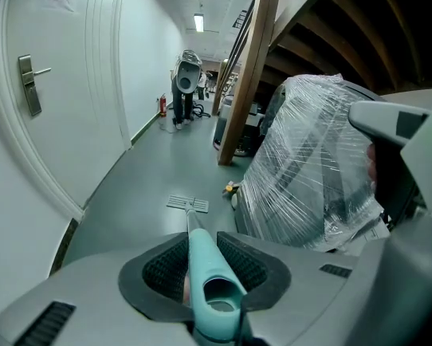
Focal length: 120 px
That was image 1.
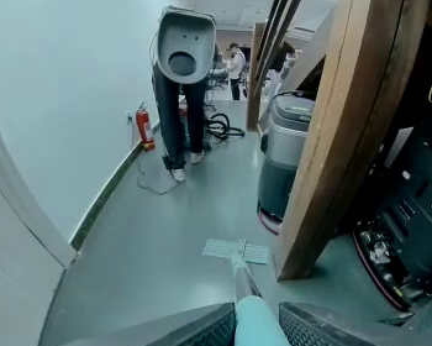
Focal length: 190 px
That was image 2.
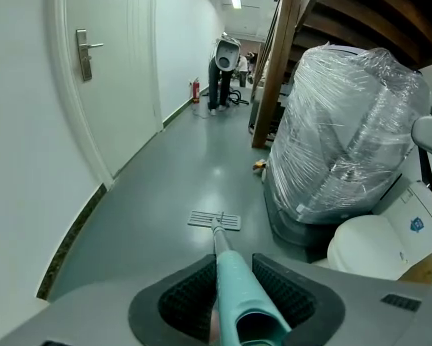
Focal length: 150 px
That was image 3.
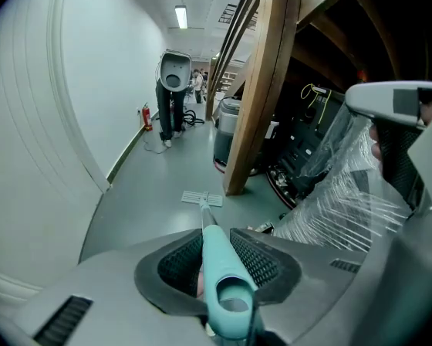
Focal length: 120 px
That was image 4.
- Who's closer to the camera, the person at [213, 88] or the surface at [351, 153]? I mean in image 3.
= surface at [351, 153]
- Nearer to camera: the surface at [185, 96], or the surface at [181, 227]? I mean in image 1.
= surface at [181, 227]
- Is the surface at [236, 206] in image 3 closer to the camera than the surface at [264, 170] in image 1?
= No.
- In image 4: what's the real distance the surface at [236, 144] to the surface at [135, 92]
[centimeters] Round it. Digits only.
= 205
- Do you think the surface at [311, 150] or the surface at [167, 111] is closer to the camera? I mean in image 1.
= surface at [311, 150]
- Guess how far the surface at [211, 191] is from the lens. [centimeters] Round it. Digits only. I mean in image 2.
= 166
